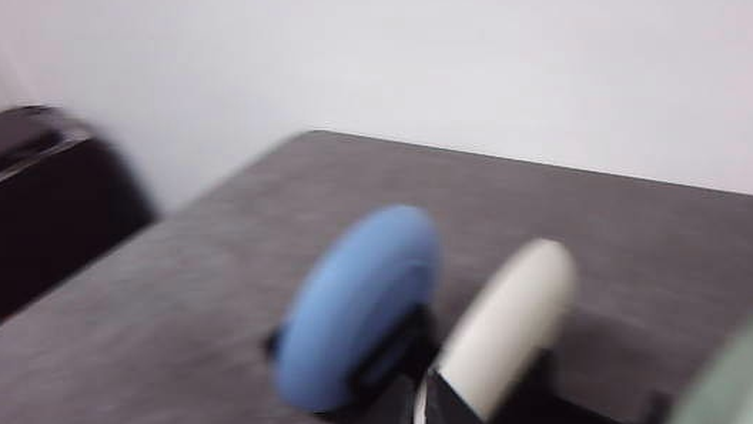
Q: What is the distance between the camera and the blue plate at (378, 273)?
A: 0.496 meters.
